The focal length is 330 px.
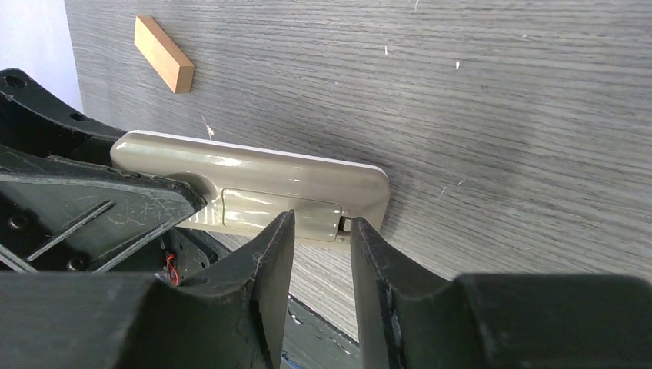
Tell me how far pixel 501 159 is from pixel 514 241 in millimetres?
35

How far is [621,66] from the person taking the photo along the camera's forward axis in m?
0.106

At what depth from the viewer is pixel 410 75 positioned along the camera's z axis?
151 millimetres

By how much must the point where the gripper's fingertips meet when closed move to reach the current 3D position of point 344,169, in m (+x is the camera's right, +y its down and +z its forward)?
(0.011, -0.024, 0.007)

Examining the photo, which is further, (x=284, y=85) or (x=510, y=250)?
(x=284, y=85)

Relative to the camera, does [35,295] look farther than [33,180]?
No

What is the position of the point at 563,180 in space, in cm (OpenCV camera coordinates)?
(8.8, -0.2, 12.3)

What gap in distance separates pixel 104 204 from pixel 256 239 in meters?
0.084

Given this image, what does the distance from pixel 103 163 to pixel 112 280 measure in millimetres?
169

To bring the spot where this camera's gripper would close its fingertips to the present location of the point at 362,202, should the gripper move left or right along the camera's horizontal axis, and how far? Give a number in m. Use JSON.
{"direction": "right", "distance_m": 0.019}

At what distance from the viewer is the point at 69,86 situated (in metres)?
0.477

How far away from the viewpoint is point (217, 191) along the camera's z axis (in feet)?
0.513

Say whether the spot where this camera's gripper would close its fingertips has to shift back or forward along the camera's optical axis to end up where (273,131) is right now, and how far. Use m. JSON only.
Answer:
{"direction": "forward", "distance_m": 0.070}

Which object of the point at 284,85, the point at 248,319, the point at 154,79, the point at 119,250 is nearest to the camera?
the point at 248,319

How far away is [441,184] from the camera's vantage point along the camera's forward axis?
15.4cm

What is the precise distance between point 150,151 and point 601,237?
0.185m

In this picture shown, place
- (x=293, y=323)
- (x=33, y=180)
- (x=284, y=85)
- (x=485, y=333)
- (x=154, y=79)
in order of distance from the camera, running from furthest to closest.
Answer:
1. (x=154, y=79)
2. (x=293, y=323)
3. (x=284, y=85)
4. (x=33, y=180)
5. (x=485, y=333)

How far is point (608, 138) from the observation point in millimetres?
112

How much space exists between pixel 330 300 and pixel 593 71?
18.3 cm

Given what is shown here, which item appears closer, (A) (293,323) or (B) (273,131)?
(B) (273,131)

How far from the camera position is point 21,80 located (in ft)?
0.561

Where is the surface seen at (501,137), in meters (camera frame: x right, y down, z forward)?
(0.070, -0.019, 0.133)

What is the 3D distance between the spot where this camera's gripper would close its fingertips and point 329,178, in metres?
0.021

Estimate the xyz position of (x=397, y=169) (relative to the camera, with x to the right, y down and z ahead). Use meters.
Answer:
(0.035, -0.008, 0.166)

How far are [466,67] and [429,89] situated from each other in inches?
0.69

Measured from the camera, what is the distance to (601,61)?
0.356ft

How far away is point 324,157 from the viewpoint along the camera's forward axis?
19.6 cm
